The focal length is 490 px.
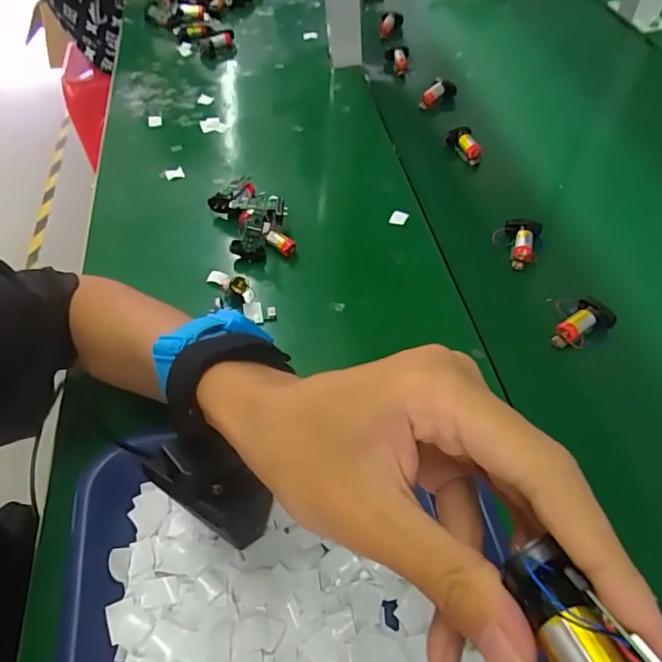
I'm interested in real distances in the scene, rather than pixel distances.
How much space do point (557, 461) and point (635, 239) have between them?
0.940 metres

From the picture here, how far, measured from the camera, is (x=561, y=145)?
0.818 m

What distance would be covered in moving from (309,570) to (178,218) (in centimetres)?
37.6

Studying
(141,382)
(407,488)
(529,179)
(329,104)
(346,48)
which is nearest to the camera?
(407,488)

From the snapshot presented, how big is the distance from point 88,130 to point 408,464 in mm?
1473

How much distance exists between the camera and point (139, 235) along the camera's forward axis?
1.702 feet

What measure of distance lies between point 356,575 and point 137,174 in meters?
0.487

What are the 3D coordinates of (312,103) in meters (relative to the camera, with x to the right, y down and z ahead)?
(-0.024, -0.295, 0.635)

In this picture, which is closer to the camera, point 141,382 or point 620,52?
point 141,382

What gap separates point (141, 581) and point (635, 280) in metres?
0.983

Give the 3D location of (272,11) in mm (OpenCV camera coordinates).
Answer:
(-97, -532, 814)

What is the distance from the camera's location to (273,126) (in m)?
0.600

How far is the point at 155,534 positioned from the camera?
12.40 inches

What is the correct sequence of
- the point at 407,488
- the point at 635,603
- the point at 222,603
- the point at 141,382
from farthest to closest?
the point at 141,382 > the point at 222,603 > the point at 407,488 > the point at 635,603

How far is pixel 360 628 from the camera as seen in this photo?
0.922 feet

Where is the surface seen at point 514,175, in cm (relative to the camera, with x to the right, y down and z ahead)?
(32.9, -27.9, 87.4)

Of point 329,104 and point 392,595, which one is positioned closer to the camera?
point 392,595

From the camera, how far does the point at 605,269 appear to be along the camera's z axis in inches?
37.36

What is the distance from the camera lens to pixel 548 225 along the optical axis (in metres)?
0.925

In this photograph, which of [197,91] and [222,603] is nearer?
[222,603]

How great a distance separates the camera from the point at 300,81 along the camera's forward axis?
66.7cm

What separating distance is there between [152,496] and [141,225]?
310mm

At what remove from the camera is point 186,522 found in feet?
1.057
